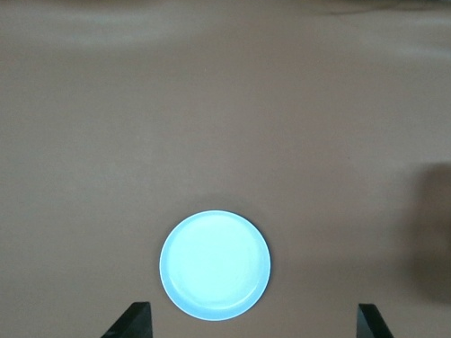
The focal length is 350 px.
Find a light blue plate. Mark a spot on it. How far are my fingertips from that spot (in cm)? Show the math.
Where the fingertips would meet: at (254, 323), depth ≈ 16.4 cm
Light blue plate: at (216, 260), depth ≈ 60.2 cm
Forward = object depth - fingertip depth = 60.2 - 16.4 = 43.8 cm
Right of the fingertips ≈ -9.3 cm
Down from the fingertips ≈ 5.6 cm
Total distance = √(forward² + right² + down²) = √(43.8² + (-9.3)² + 5.6²) = 45.1 cm
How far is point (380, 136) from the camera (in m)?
0.63
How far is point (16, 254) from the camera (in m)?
0.59
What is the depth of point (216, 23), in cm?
61.5
